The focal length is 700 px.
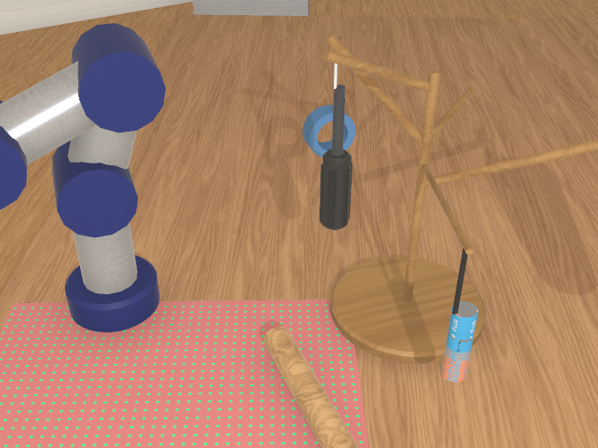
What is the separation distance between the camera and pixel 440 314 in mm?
666

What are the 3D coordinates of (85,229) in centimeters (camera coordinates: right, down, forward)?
(-18.2, 0.5, 59.6)

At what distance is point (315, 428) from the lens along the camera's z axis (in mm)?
547

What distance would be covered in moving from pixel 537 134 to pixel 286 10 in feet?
3.087

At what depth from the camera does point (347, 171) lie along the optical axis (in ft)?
1.832

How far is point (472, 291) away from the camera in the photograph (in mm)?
695

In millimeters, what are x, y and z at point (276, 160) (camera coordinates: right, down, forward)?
(-30, -85, 943)

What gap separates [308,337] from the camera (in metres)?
0.658

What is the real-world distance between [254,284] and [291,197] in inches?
6.80

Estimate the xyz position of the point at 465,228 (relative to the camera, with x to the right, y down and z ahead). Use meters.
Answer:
(0.190, 0.006, 0.810)

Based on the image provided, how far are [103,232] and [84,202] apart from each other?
0.035 metres

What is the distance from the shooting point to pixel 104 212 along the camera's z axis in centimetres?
59.4

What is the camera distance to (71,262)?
752mm

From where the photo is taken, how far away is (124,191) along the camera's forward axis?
0.590 m

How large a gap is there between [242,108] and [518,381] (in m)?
0.627

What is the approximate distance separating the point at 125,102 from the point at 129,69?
0.027m

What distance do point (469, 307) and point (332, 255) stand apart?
0.269 metres

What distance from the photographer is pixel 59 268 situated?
74.3 cm
